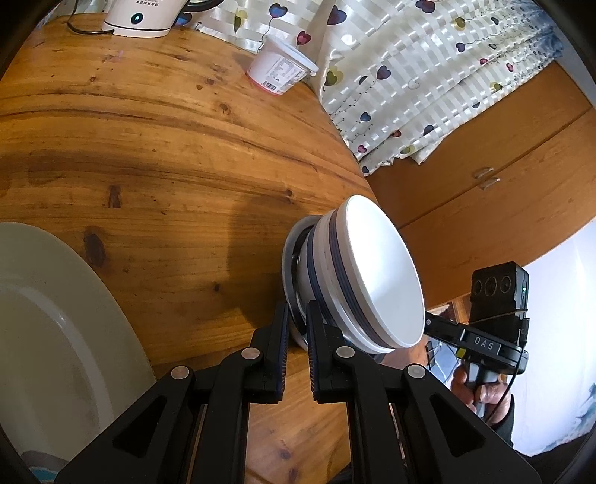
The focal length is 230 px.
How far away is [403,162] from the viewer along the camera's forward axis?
3.117ft

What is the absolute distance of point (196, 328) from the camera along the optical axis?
0.12 m

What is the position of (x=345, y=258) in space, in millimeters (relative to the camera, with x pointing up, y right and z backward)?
(-4, 24, -110)

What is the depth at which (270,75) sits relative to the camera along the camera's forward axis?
1.012 ft

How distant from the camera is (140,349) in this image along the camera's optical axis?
0.238 ft

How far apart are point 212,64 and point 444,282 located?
3.567 ft

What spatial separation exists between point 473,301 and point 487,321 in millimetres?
42

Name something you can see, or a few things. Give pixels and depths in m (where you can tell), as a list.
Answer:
- stacked bowls (373,276): 0.115 m
- table (149,149): 0.145 m
- metal plate (289,261): 0.137 m
- large plate (56,317)

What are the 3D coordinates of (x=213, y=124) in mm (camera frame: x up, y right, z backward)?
(133, -88, -207)

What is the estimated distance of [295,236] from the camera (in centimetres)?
15.1

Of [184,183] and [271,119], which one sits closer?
[184,183]

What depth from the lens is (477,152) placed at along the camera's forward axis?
0.70 meters

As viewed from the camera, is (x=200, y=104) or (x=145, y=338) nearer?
(x=145, y=338)

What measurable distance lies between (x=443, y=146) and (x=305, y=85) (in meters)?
0.70

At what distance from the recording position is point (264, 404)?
0.427 ft

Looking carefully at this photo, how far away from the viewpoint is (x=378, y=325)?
104mm

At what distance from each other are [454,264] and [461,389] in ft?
2.76
